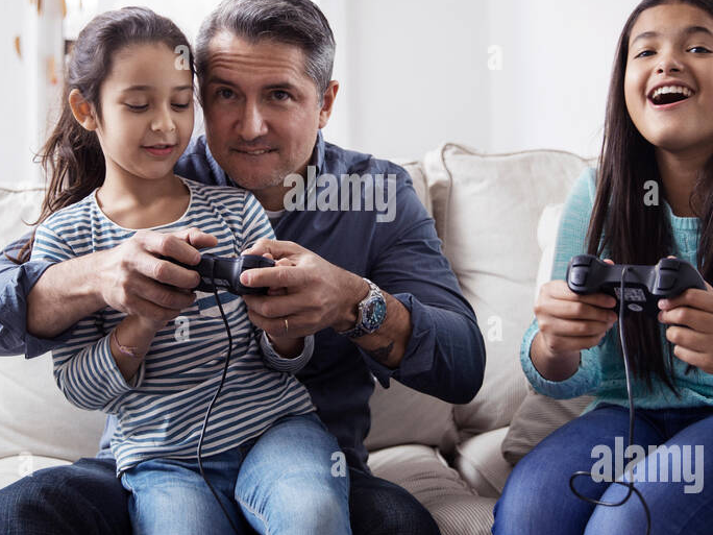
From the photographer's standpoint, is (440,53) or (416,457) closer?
(416,457)

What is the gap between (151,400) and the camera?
1195 mm

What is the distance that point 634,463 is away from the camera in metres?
1.19

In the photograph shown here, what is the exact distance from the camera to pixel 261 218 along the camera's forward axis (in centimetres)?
132

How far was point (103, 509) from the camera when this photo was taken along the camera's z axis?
3.67 ft

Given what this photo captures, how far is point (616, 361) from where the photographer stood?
1.32 m

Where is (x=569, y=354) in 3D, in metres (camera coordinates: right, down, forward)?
(0.28, 0.11, 1.24)

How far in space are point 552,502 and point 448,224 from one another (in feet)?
2.52

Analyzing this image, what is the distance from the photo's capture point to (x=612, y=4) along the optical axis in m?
3.12

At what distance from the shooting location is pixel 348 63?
3889 millimetres

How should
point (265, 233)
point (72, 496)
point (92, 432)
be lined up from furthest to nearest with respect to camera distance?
point (92, 432) → point (265, 233) → point (72, 496)

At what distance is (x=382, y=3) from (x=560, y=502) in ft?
10.3

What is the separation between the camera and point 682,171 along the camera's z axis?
1398 millimetres

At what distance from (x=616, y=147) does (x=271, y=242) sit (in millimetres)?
579

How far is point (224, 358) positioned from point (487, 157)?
2.78 ft

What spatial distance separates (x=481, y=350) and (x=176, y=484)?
46 cm

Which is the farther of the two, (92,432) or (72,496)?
(92,432)

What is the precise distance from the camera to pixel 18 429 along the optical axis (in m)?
1.55

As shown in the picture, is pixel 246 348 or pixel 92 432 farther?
pixel 92 432

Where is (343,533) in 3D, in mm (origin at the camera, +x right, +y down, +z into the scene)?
(-15, 293, 1052)

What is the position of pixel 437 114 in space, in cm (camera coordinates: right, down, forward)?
(35, -66, 404)

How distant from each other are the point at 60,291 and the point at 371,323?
0.38 m

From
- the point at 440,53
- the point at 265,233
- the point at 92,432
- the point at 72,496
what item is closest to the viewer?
the point at 72,496
